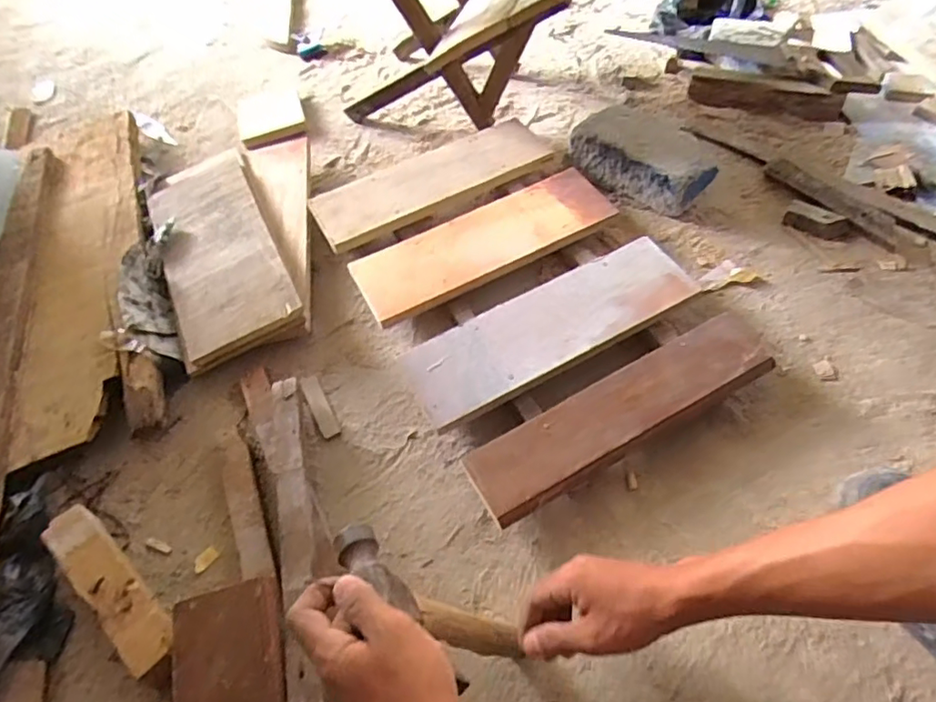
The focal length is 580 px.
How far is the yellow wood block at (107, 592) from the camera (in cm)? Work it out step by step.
Edges: (58, 514), (168, 672)
Actual size ≈ 18.4 cm
Size in pixels = √((168 − 58)² + (672 − 514)²) = 193 px
Distance = focal length × actual size ÷ size in pixels = 580 × 18.4 ÷ 193 = 55.3 cm
